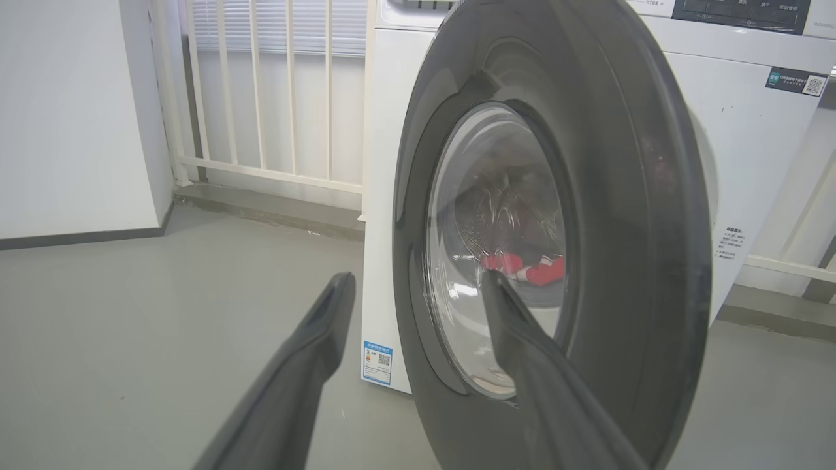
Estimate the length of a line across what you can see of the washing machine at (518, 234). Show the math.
Actual span: about 60.1 cm
Endpoints: (366, 234), (756, 234)
Span in pixels = 756 - 366 = 390 px
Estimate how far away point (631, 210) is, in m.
0.129
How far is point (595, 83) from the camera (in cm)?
13.6
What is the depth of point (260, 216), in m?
1.726
